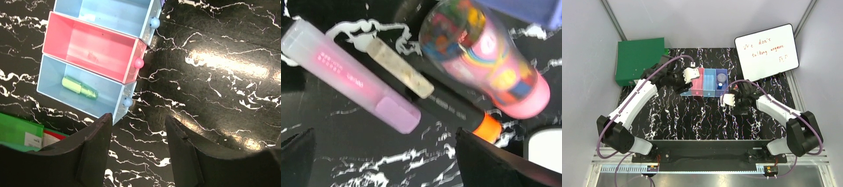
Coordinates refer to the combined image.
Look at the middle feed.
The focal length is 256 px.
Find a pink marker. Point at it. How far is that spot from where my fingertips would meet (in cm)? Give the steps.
Where the fingertips would meet: at (383, 135), depth ≈ 14.9 cm
Pink marker: at (349, 77), depth ≈ 16.4 cm
Ahead = object depth - fingertip depth = 16.4 - 14.9 = 1.5 cm
Right of the fingertips ≈ -2.2 cm
Down from the fingertips ≈ -3.5 cm
Total distance = √(ahead² + right² + down²) = √(1.5² + (-2.2)² + (-3.5)²) = 4.4 cm
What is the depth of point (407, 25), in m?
0.18
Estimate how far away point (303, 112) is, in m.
0.18
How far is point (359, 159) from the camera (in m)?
0.22
